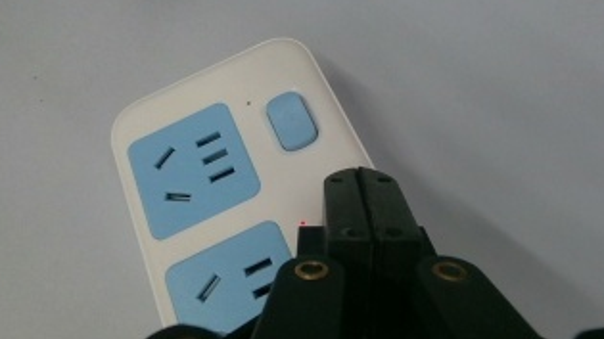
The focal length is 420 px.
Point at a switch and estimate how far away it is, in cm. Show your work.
Location: (290, 119)
Edges: (274, 129), (309, 112)
Size in the image = sqrt((309 - 274)^2 + (129 - 112)^2) = 39 px
Physical size: about 1.1 cm
Depth = focal length * physical size / size in the image = 420 * 1.1 / 39 = 11.8 cm
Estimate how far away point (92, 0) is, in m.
0.19
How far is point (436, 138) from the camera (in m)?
0.15
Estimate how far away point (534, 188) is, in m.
0.14
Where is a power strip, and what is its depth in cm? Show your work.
Location: (215, 192)
Edges: (138, 239), (354, 131)
Size in the image = sqrt((354 - 138)^2 + (239 - 131)^2) = 241 px
Physical size: about 6.9 cm
Depth = focal length * physical size / size in the image = 420 * 6.9 / 241 = 12.0 cm
